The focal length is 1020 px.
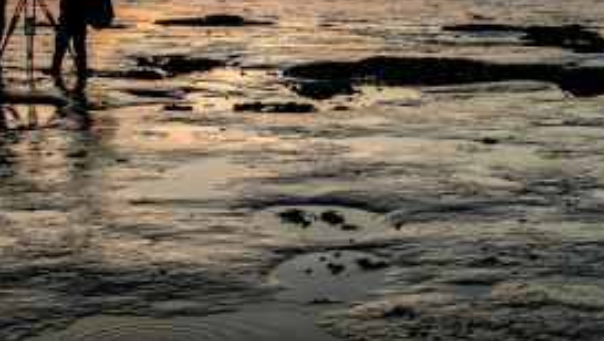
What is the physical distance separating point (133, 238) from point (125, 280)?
1656mm

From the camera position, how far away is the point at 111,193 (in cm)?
1475

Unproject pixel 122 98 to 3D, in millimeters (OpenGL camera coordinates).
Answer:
(-4168, 1715, -24712)

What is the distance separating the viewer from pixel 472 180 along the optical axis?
15.5 m

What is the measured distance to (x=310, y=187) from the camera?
15.2 m

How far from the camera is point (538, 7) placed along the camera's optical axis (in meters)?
68.7

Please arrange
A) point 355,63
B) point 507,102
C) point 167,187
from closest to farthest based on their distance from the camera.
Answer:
point 167,187 < point 507,102 < point 355,63

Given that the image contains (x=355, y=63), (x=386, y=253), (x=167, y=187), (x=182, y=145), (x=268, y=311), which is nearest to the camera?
(x=268, y=311)

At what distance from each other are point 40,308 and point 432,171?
7747mm

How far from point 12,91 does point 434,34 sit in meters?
24.4

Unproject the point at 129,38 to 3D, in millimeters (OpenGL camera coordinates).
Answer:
(-7011, 5431, -42863)

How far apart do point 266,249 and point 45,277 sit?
7.98ft

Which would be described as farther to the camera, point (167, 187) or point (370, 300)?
point (167, 187)

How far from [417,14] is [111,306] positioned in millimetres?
53137

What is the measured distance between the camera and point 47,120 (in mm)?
21212

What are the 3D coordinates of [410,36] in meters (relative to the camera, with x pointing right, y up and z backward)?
(4.76, 5.89, -44.64)

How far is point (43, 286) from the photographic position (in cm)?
1063

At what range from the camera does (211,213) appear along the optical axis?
13.7 meters

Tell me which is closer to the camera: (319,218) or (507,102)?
(319,218)

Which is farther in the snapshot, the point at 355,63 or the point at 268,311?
the point at 355,63

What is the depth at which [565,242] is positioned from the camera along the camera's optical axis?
11977 millimetres

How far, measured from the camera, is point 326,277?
429 inches

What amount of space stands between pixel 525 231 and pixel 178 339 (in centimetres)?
516
